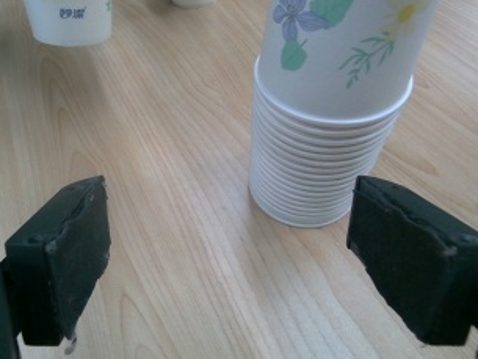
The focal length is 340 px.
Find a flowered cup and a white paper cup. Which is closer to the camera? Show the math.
Flowered cup: pixel (344, 41), depth ≈ 11.9 cm
White paper cup: pixel (69, 14), depth ≈ 21.4 cm
Compare the depths: 11.9 < 21.4
Answer: flowered cup
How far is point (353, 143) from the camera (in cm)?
15.4
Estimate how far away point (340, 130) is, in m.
0.148
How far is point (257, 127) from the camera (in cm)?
18.0
